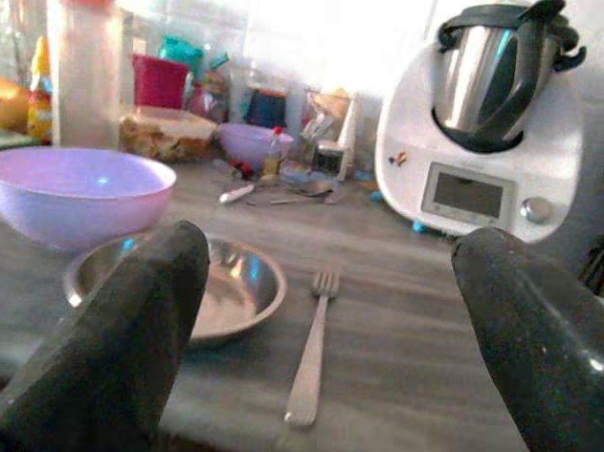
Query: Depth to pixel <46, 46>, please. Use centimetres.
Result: 51 cm
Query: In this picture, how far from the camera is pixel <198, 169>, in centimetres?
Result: 63 cm
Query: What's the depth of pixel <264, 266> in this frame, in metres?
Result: 0.31 m
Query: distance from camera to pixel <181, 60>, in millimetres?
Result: 756 mm
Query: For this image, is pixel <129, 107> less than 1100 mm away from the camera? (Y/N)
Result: Y
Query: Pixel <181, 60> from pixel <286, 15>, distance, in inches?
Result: 9 in
